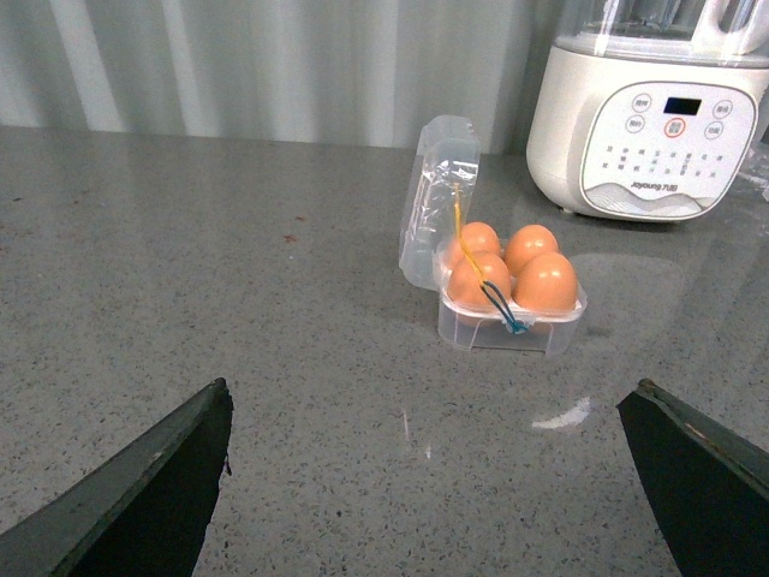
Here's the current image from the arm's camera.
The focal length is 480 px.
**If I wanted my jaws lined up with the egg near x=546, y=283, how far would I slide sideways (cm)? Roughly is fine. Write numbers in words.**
ten centimetres to the right

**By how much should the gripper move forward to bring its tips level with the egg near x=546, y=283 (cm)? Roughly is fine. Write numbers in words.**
twenty centimetres

